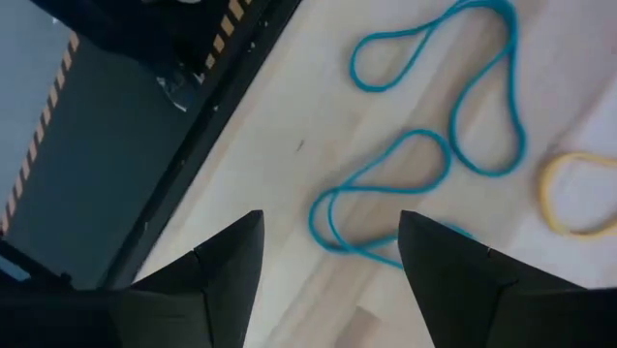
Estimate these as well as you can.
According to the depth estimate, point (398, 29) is 150 mm from the camera.
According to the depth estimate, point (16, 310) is 34 mm from the camera.
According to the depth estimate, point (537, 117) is 147 mm from the camera.
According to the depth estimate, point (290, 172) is 153 mm from the camera.
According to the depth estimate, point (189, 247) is 158 mm from the camera.
